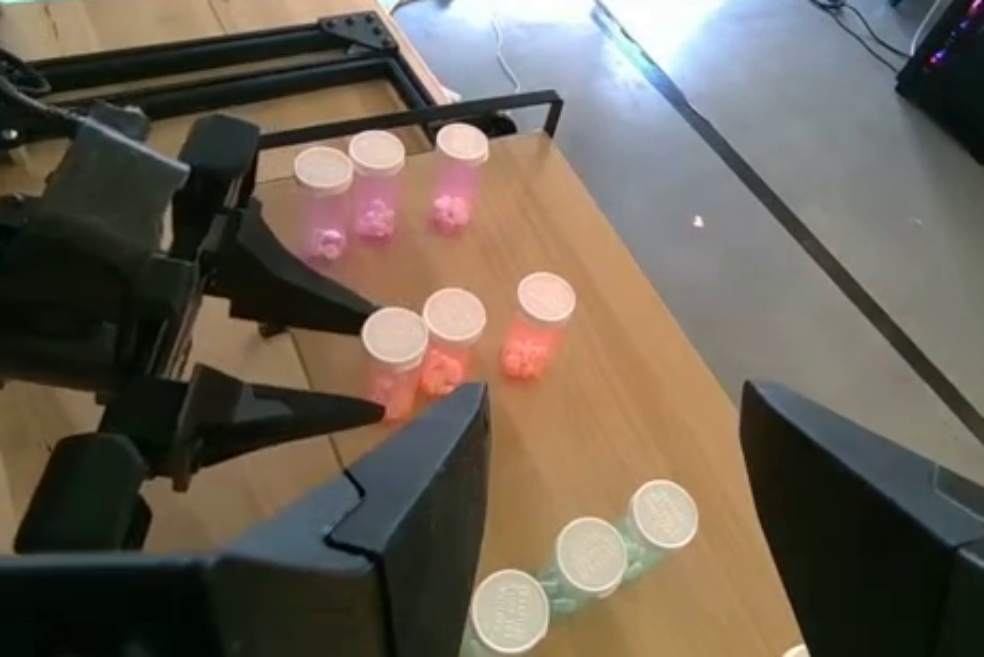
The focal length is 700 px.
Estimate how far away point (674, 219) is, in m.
1.88
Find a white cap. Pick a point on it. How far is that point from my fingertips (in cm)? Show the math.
Where the fingertips would meet: at (628, 409), depth ≈ 10.9 cm
White cap: at (373, 148), depth ≈ 33.6 cm
Ahead = object depth - fingertip depth = 33.6 - 10.9 = 22.7 cm
Right of the fingertips ≈ -10.1 cm
Down from the fingertips ≈ -8.7 cm
Total distance = √(ahead² + right² + down²) = √(22.7² + (-10.1)² + (-8.7)²) = 26.3 cm
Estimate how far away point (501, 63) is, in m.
2.08
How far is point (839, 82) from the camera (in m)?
2.49
